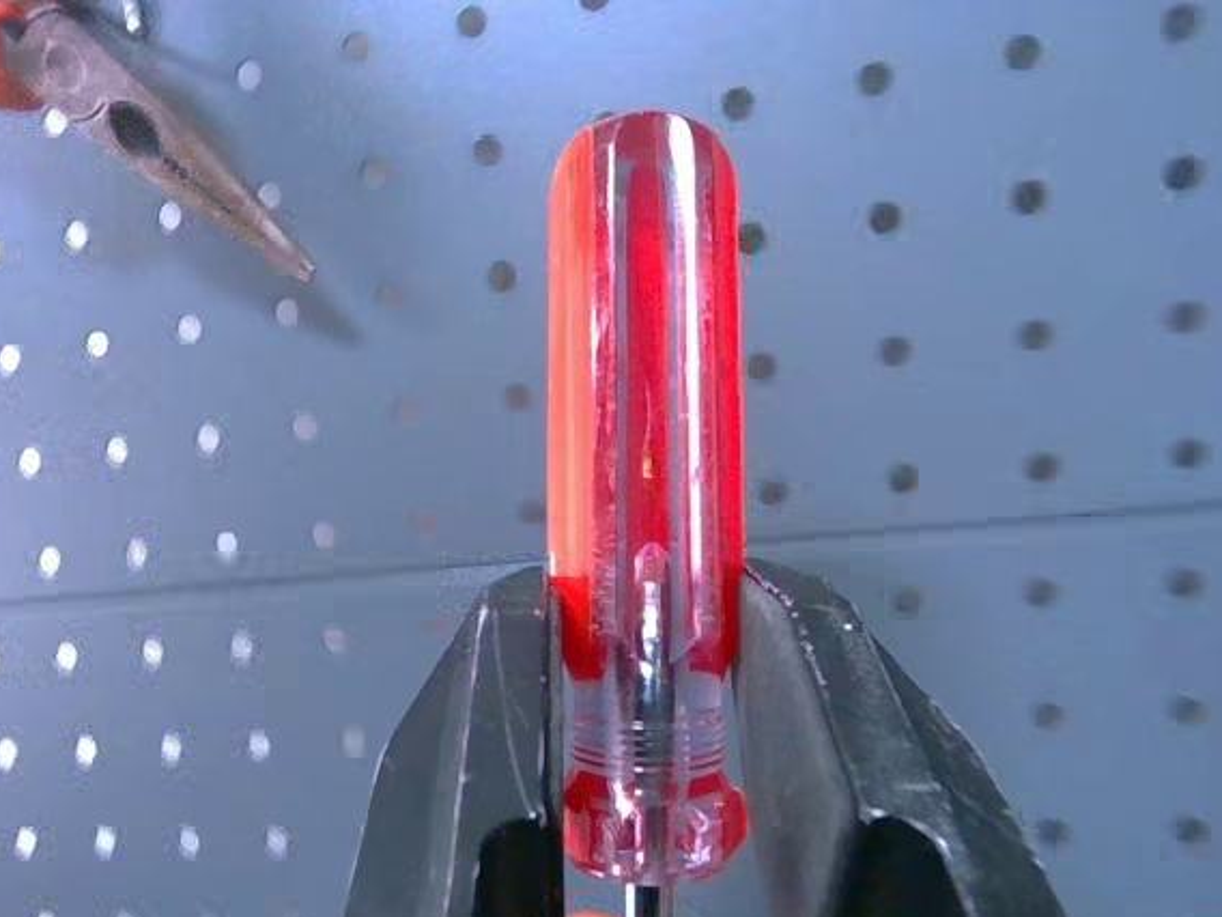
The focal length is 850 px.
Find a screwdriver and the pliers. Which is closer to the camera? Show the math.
Screwdriver: pixel (644, 440), depth ≈ 9.9 cm
Pliers: pixel (74, 74), depth ≈ 17.0 cm
Depths: 9.9 < 17.0
Answer: screwdriver
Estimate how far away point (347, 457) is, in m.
0.19
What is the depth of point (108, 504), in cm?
20.4
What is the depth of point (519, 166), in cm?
17.6
